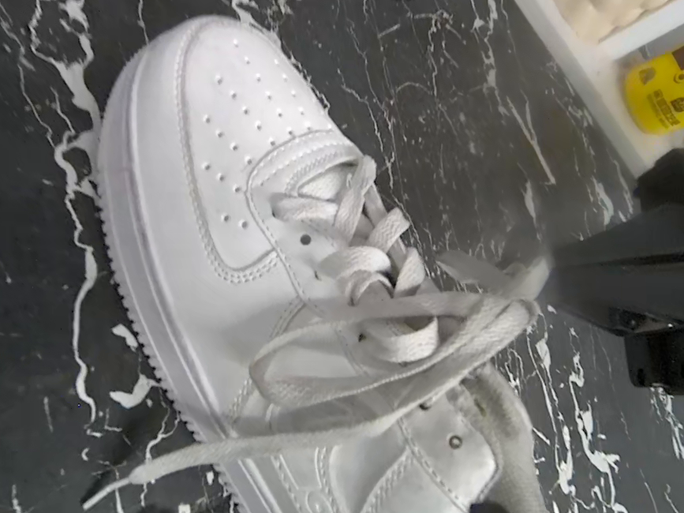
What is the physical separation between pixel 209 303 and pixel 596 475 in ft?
1.067

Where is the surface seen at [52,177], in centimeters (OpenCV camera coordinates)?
(-11.2, -2.9, 20.0)

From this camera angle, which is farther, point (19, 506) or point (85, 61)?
point (85, 61)

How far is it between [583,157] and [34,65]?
44.6 cm

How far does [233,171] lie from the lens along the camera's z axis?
0.189m

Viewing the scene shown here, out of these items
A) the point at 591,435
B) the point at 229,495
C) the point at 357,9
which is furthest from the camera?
the point at 591,435

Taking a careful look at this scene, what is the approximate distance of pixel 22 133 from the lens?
0.196m

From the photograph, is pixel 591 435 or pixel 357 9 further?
pixel 591 435

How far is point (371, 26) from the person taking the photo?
34.1 cm

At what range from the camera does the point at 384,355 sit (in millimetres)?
167

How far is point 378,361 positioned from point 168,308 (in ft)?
0.254

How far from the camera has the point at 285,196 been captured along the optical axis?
18.6 centimetres

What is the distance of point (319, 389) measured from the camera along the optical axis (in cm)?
17.3

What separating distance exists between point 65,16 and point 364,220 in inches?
5.97

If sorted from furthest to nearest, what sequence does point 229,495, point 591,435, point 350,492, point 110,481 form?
point 591,435, point 229,495, point 110,481, point 350,492

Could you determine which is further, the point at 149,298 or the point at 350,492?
the point at 149,298

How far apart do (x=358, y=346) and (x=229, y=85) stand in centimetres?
10.2

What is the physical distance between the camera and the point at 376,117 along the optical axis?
323 mm

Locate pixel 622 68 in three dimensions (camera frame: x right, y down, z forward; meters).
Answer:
(0.291, -0.184, 0.551)

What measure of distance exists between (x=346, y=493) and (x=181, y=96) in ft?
0.463

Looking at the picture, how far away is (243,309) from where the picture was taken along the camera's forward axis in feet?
0.602

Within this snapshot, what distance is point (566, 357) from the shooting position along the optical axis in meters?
0.393

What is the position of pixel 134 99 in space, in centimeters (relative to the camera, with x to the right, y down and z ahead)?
(-7.9, -5.6, 19.6)
